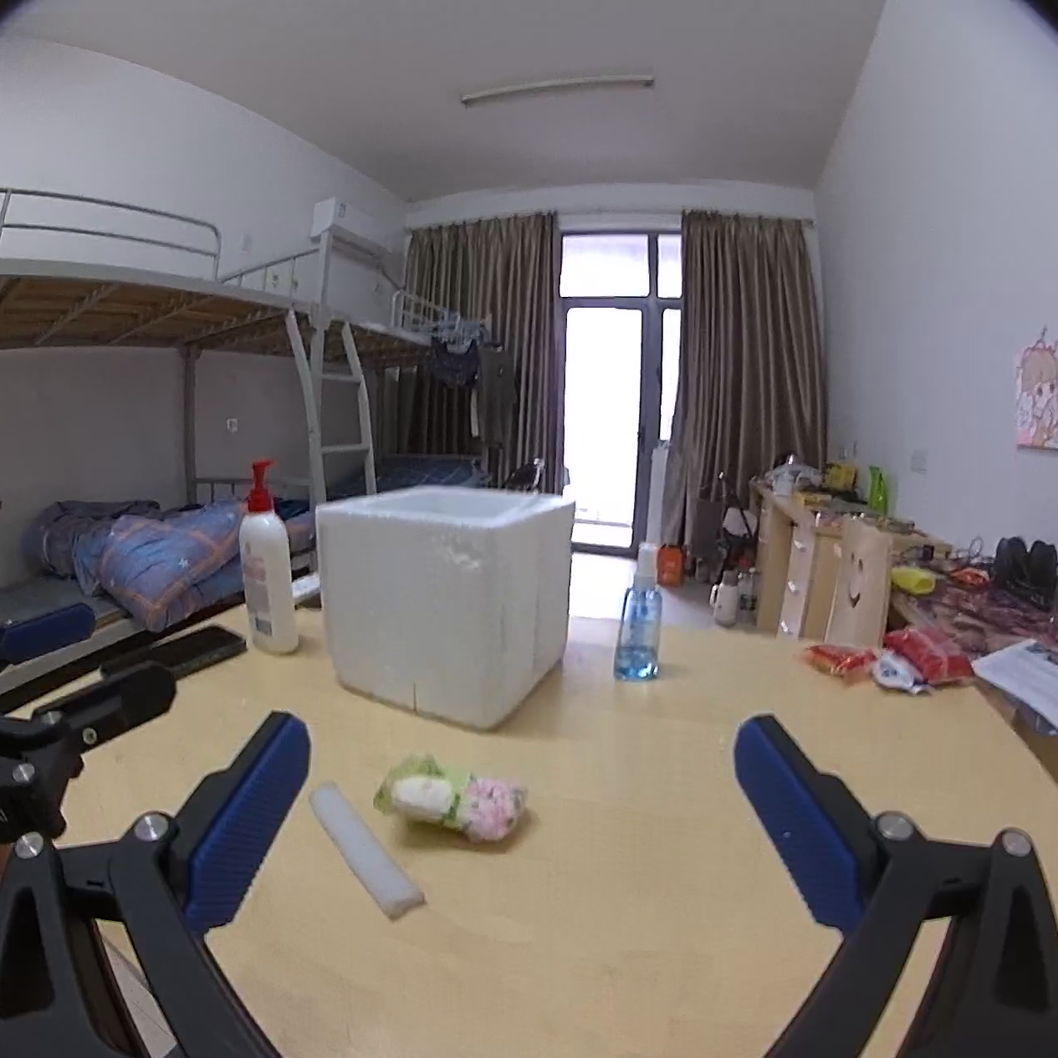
If a scanner moves across this frame left to right, which of the blue spray bottle at (640, 620) or the white foam strip gets scanned earlier?
=> The white foam strip.
If something were placed exactly halfway between the blue spray bottle at (640, 620) and the black phone, would it appear to the right of the blue spray bottle at (640, 620)?
=> No.
Using column numbers that increase to the right, is the column of the black phone the smaller number compared with the white foam strip?
=> Yes.
Dragging the red pump to the left in the image: away from the centre or toward the centre?
=> Away from the centre.
If each half of the frame held a separate inventory, which half's inventory, left or right, would contain the red pump?
=> Left.
